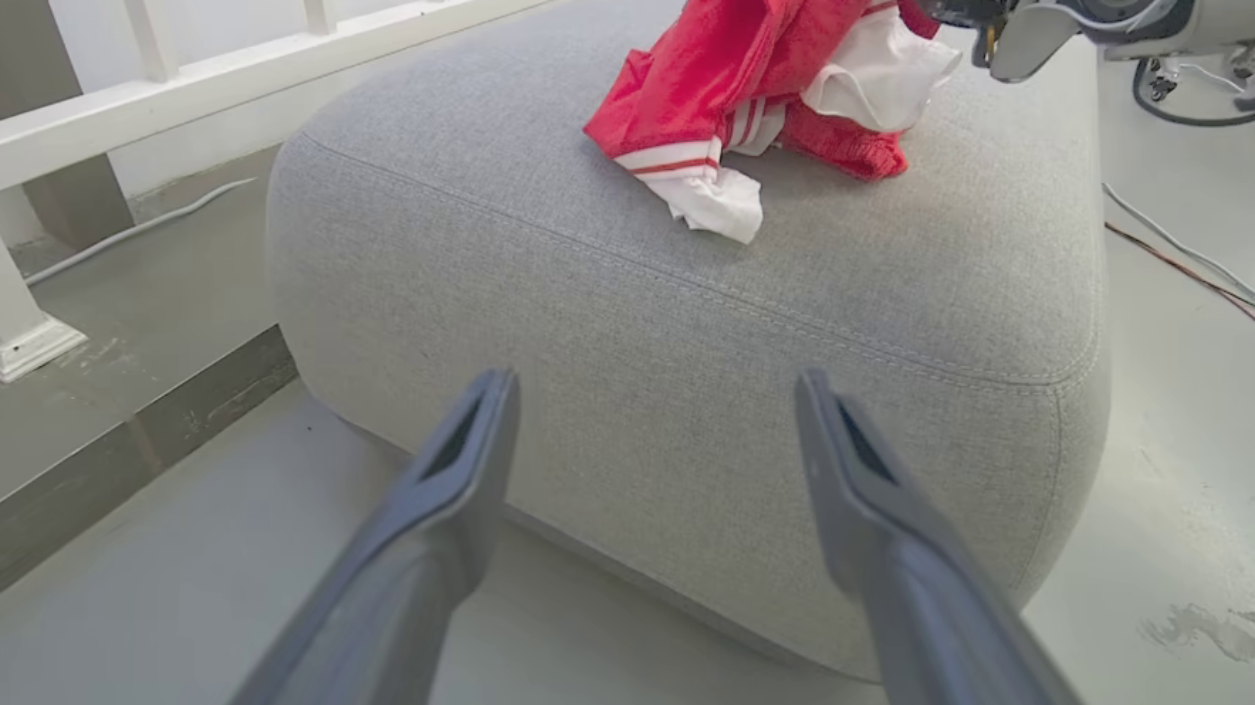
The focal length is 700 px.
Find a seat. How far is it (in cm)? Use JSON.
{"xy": [577, 263], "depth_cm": 36.7}
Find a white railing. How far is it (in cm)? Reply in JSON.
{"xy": [151, 105], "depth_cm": 60.2}
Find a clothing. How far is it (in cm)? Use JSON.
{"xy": [747, 48], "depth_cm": 32.4}
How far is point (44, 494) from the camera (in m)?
0.505
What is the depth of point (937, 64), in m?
0.351
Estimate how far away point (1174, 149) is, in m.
1.534
